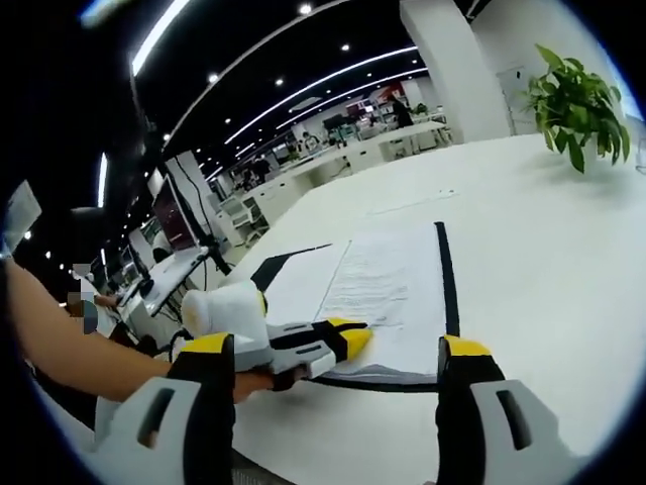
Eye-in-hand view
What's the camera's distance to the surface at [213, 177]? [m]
5.065 m
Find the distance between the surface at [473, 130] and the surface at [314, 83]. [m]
3.852 m
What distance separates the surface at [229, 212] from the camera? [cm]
322.2 cm
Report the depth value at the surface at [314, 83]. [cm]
392.0 cm
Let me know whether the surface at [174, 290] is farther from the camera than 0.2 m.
Yes
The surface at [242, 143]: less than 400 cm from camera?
No
